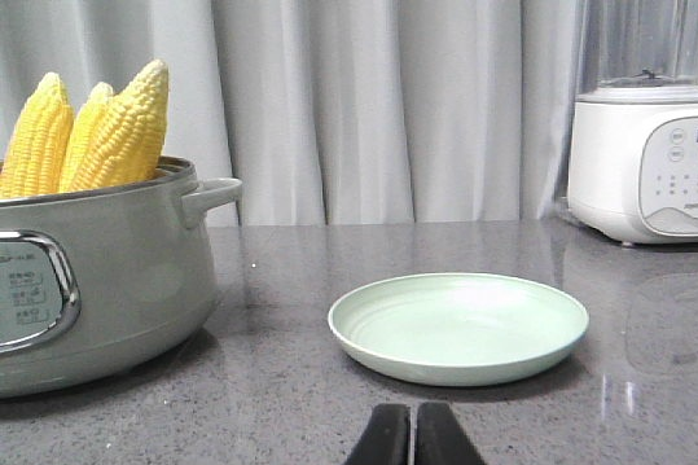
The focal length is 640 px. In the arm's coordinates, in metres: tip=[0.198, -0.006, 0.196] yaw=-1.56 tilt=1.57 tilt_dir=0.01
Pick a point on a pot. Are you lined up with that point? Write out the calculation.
Pot: pixel (108, 277)
Spot straight below the gripper: below the image
Error right in the image ~ -0.193 m
Error up in the image ~ 0.286 m
Image right, in the arm's axes = (cos(yaw), sin(yaw)) = (cos(-1.56), sin(-1.56)) = (0.011, -1.000)
Image up, in the arm's axes = (-sin(yaw), cos(yaw)) = (1.000, 0.011)
Move = error right * image right + error up * image up = -0.193 * (0.011, -1.000) + 0.286 * (1.000, 0.011) = (0.284, 0.196) m
New position = tip + move = (0.198, -0.006) + (0.284, 0.196) = (0.482, 0.190) m
Distance to move = sqrt(0.284**2 + 0.196**2) = 0.345 m
Lined up (within 0.02 m)? 0.345 >= 0.02, so no
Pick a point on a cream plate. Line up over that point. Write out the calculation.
Cream plate: pixel (450, 329)
Spot straight below the gripper: below the image
Error right in the image ~ 0.029 m
Error up in the image ~ 0.364 m
Image right, in the arm's axes = (cos(yaw), sin(yaw)) = (cos(-1.56), sin(-1.56)) = (0.011, -1.000)
Image up, in the arm's axes = (-sin(yaw), cos(yaw)) = (1.000, 0.011)
Move = error right * image right + error up * image up = 0.029 * (0.011, -1.000) + 0.364 * (1.000, 0.011) = (0.364, -0.025) m
New position = tip + move = (0.198, -0.006) + (0.364, -0.025) = (0.562, -0.031) m
Distance to move = sqrt(0.364**2 + (-0.025)**2) = 0.365 m
Lined up before the move (within 0.02 m)? 0.365 >= 0.02, so no
